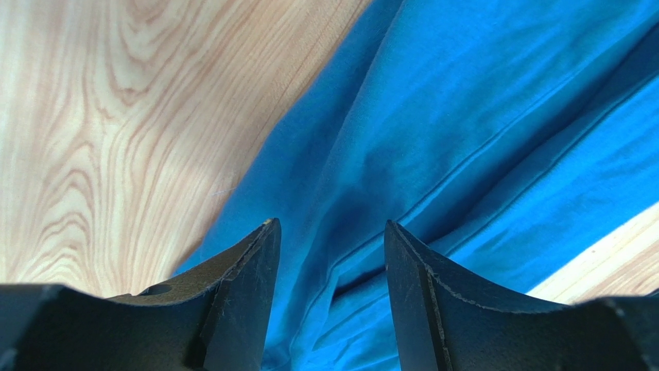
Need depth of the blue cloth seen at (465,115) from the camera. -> 15.8cm.
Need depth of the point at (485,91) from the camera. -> 15.3cm.
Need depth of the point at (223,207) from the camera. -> 18.8cm.
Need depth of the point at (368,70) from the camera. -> 14.9cm.
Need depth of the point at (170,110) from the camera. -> 15.7cm.
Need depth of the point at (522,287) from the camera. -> 21.7cm.
